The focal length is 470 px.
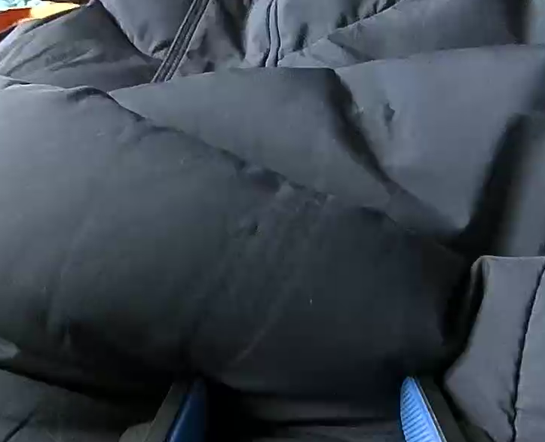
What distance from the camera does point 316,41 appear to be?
189 millimetres

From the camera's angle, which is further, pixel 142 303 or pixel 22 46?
pixel 22 46

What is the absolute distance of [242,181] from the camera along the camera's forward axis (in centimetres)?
9.7

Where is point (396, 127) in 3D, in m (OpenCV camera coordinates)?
(0.034, -0.027, 0.125)

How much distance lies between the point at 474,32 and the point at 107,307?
0.550ft

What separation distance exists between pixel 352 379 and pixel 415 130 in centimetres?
7.0

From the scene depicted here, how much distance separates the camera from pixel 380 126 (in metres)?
0.126

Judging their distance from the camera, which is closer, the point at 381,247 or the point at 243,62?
the point at 381,247

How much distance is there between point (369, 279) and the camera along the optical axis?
0.299 feet

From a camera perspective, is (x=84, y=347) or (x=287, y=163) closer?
(x=84, y=347)

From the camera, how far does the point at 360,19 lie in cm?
18.5

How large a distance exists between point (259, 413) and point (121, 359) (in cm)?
3.3

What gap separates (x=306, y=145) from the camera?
0.119 metres

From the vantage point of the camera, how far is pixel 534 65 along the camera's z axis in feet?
0.410

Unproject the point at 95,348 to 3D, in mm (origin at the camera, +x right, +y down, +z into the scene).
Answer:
(-37, 25, 88)

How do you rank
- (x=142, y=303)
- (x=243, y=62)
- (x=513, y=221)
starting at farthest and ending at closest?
(x=243, y=62) > (x=513, y=221) > (x=142, y=303)

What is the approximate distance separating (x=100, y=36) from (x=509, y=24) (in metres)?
0.198

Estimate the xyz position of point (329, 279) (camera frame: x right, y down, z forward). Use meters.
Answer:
(0.011, 0.011, 0.090)

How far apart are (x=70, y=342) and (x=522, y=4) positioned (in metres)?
0.212

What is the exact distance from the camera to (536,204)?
0.369ft

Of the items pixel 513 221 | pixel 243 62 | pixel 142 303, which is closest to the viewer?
pixel 142 303

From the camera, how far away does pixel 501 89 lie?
12.2 cm

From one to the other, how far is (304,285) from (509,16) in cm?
15.9
